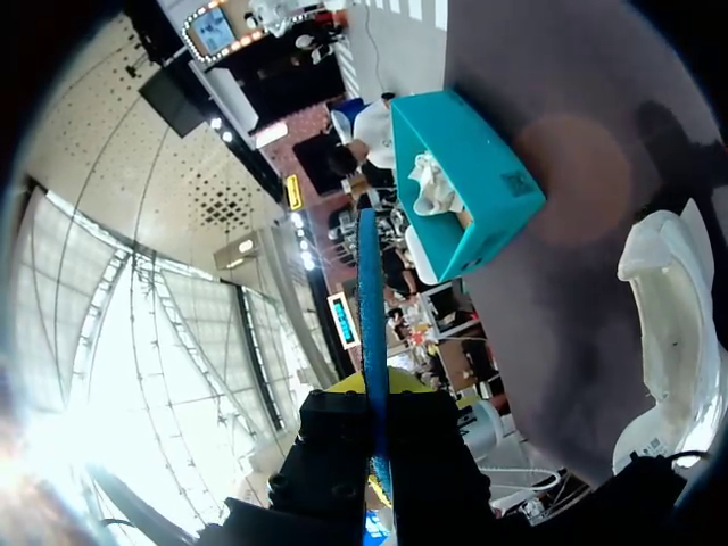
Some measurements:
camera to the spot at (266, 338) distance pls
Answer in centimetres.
627.2 centimetres

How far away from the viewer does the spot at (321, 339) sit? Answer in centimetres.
726.4 centimetres

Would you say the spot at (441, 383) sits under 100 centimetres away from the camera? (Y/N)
N

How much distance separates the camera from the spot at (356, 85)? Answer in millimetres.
3865 millimetres

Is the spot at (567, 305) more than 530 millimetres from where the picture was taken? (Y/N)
N

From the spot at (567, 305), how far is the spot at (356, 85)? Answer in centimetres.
555.0 centimetres

